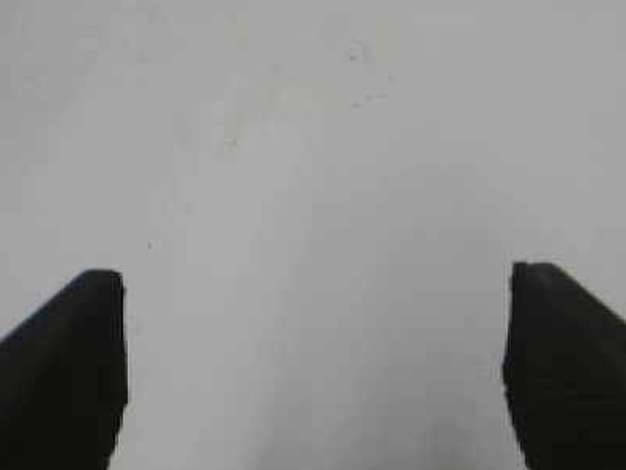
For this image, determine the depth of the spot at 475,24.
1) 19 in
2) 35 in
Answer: 1)
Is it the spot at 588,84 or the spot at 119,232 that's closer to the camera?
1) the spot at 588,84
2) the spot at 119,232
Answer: 2)
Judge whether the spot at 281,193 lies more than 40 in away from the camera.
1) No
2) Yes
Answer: 1)
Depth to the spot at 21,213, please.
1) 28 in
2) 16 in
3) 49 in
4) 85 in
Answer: 2)
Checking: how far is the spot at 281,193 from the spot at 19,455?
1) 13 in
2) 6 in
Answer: 1)
